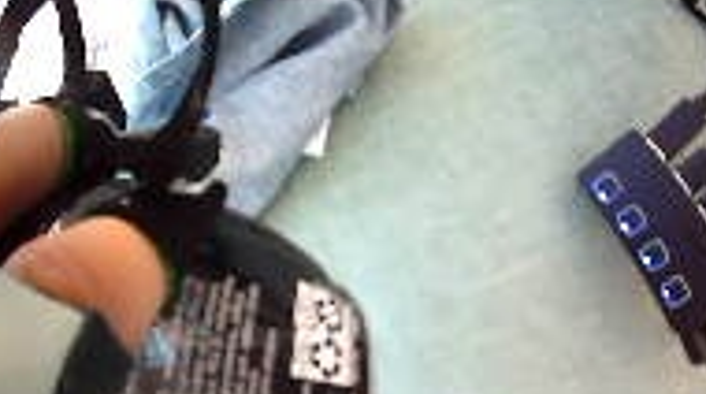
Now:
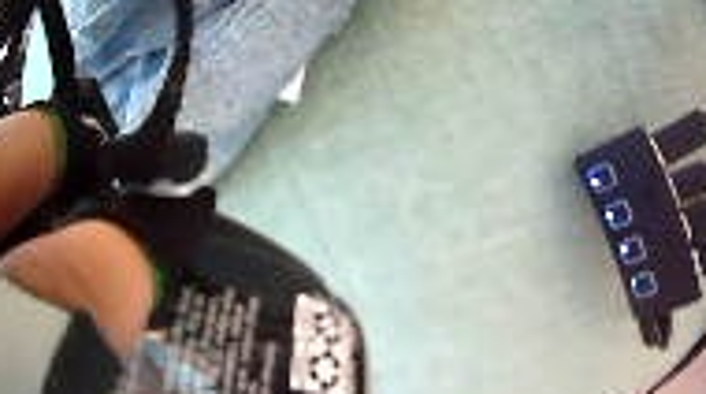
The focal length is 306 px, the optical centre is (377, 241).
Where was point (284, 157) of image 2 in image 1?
[310, 205]
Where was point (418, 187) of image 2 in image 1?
[430, 225]
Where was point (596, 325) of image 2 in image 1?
[636, 361]
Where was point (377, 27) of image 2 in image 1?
[384, 89]
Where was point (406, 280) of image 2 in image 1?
[425, 321]
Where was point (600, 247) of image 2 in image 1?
[625, 271]
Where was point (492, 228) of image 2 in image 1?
[507, 260]
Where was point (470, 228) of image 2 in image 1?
[484, 262]
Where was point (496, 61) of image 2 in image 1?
[490, 102]
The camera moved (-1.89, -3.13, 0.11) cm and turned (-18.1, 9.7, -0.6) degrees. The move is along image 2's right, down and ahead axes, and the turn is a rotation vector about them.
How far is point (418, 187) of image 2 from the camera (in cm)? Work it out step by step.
Match in image 1: (430, 225)
Lens distortion: small
Without the rotation = (430, 225) rotated by (18.1, -9.7, 0.6) degrees = (380, 124)
Shift in y = 124 − 187 = -63 px
Pixels from centre = 124 − 241 = -117 px
Depth = (focal length × move down − pixels from centre × move ahead) / shift = (306 × (-3.13) − (-117) × 0.11) / (-63) = (-957.78 − (-12.87)) / (-63) = -944.91 / (-63) = 15.0 cm
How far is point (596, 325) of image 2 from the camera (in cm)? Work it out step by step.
Match in image 1: (636, 361)
Lens distortion: too large to triangulate
Depth ≈ 16.2 cm
